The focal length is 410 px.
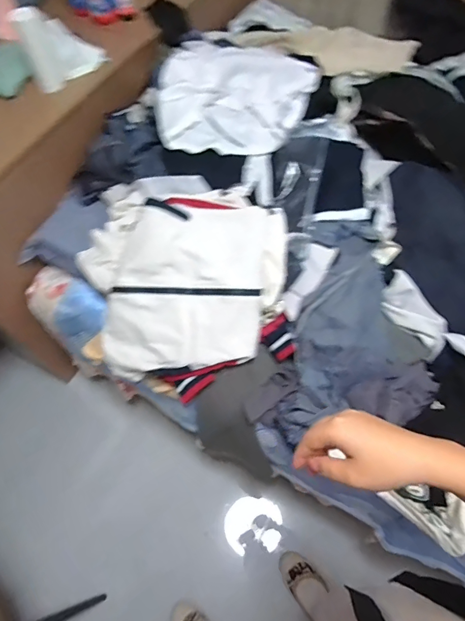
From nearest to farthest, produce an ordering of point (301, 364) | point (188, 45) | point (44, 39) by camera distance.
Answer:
point (301, 364) → point (44, 39) → point (188, 45)

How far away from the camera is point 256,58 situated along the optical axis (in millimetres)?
982

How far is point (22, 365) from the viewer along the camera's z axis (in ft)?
5.12

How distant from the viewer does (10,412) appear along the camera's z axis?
1490 millimetres

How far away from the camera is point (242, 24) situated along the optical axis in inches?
55.12

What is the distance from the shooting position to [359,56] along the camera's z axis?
3.607 feet

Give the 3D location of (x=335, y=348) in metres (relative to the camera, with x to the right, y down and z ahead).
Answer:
(0.204, 0.076, 0.808)

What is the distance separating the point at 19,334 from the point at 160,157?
2.010 ft

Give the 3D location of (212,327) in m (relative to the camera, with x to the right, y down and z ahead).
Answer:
(-0.041, 0.035, 0.841)

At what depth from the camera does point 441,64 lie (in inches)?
49.48

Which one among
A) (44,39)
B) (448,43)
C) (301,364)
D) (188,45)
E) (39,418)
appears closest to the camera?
(301,364)

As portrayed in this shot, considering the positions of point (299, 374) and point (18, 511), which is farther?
point (18, 511)

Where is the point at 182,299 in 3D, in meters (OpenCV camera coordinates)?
(-0.104, -0.023, 0.844)

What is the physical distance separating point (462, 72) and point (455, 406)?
1.05m

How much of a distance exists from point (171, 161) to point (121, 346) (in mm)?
434

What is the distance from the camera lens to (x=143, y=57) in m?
1.09

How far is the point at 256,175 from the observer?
0.89 meters

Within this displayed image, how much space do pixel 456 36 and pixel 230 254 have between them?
1162 millimetres

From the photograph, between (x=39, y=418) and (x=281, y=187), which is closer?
(x=281, y=187)

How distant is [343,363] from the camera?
81.4 cm

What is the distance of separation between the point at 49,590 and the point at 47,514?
236 millimetres

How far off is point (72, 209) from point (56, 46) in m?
0.40

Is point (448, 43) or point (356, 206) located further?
point (448, 43)
